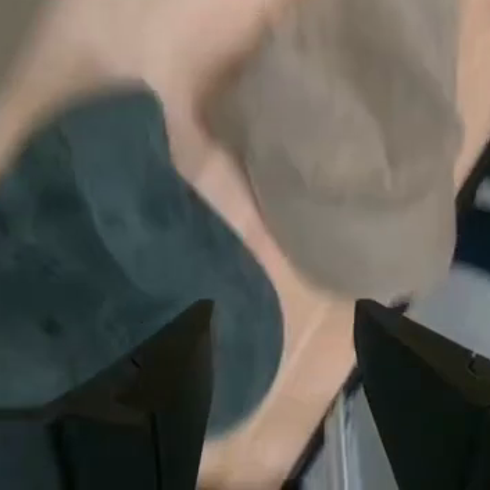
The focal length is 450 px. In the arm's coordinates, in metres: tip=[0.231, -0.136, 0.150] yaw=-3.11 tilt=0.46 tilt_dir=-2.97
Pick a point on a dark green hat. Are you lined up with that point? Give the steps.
Dark green hat: at (63, 282)
Where the gripper would land: (140, 207)
Error right in the picture: about -0.043 m
Error up in the picture: about -0.037 m
Picture right, in the arm's axes = (cos(yaw), sin(yaw)) = (cos(-3.11), sin(-3.11)) = (-1.000, -0.032)
Picture up, in the arm's axes = (-sin(yaw), cos(yaw)) = (0.032, -1.000)
Move = error right * picture right + error up * picture up = -0.043 * (-1.000, -0.032) + (-0.037) * (0.032, -1.000) = (0.042, 0.038) m
Goal = tip + move = (0.231, -0.136) + (0.042, 0.038) = (0.273, -0.098) m
Distance to move = sqrt(0.042^2 + 0.038^2) = 0.057 m
Lined up (within 0.02 m)? 0.057 >= 0.02, so no
